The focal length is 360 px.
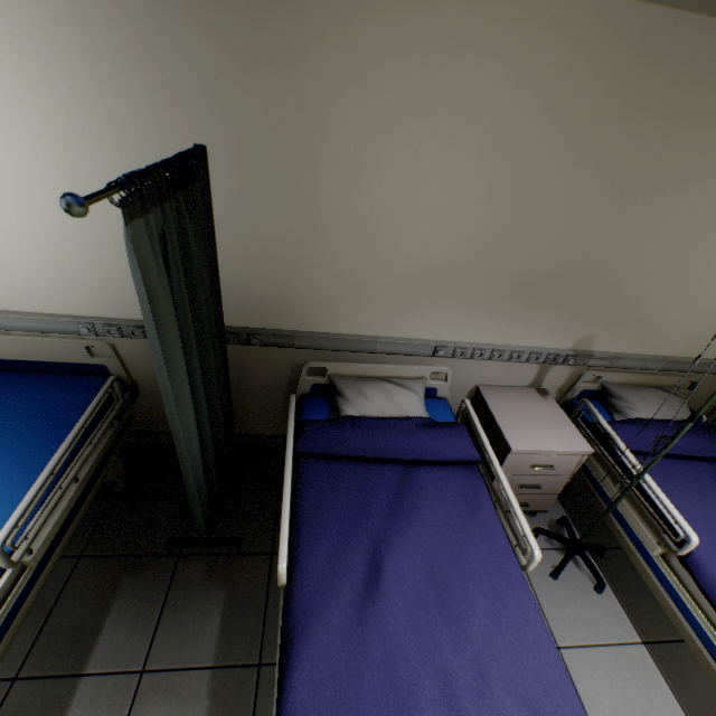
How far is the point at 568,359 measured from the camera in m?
2.34

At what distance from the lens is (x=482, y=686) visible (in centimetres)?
119

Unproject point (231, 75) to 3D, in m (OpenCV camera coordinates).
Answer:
(-0.51, -1.13, 1.43)

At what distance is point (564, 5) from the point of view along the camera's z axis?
4.53 ft

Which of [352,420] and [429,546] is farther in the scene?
[352,420]

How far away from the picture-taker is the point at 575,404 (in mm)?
2520

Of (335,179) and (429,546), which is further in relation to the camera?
(335,179)

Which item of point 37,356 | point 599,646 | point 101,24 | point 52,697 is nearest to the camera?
point 101,24

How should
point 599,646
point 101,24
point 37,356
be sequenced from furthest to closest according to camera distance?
point 37,356, point 599,646, point 101,24

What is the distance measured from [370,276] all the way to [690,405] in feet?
9.14

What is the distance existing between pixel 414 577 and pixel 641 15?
2.41 m

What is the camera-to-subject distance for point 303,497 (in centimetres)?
165

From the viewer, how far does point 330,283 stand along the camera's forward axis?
197 centimetres

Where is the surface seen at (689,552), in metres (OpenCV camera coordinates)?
(1.58, 0.93, 1.71)

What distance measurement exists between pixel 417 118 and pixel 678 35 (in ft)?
3.57

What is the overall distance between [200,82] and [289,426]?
5.05ft

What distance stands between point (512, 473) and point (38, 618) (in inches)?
99.3

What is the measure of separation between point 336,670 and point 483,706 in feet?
1.59

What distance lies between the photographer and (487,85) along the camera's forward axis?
59.5 inches

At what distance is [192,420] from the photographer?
153 cm

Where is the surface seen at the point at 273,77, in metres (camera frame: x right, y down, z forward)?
(-0.34, -1.13, 1.44)

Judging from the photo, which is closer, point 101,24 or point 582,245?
point 101,24

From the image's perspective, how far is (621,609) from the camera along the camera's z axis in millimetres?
2043
